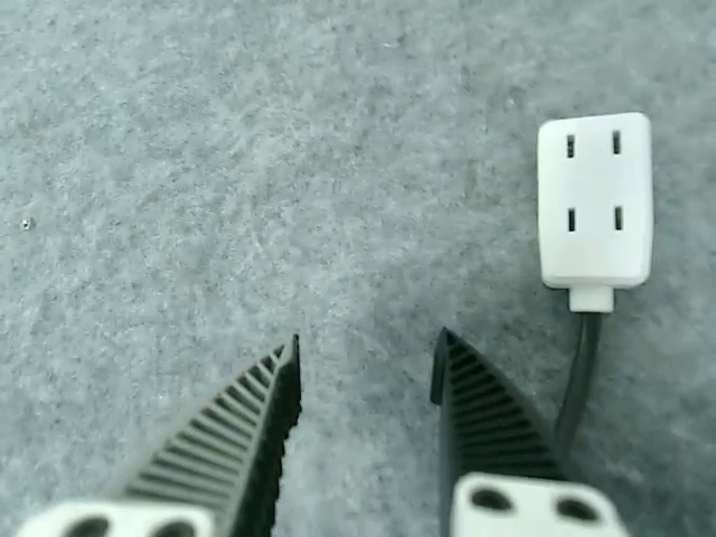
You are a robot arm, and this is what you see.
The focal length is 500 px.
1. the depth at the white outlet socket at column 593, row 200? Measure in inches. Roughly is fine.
Roughly 6in
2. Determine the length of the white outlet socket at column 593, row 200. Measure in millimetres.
Roughly 56mm
